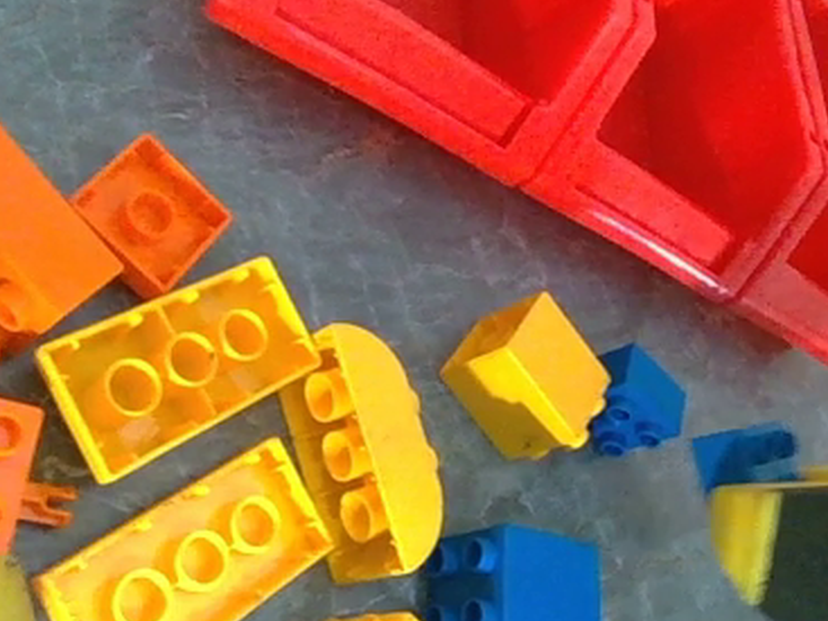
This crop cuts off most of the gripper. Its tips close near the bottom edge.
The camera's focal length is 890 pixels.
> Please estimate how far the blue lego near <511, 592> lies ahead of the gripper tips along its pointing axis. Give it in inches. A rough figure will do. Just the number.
4
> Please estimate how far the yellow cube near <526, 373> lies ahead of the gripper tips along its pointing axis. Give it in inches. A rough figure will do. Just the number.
6
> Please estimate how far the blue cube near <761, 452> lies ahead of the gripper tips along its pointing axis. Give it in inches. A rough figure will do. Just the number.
7
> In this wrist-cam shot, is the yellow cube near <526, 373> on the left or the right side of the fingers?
right
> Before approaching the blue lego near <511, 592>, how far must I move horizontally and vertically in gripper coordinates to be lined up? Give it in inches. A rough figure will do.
1 right and 4 down
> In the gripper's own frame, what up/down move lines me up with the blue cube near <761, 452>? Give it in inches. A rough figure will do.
4 down
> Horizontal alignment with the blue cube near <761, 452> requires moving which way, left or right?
right
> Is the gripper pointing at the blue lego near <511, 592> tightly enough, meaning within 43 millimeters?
No.
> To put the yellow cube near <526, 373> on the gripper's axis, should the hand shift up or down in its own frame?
down
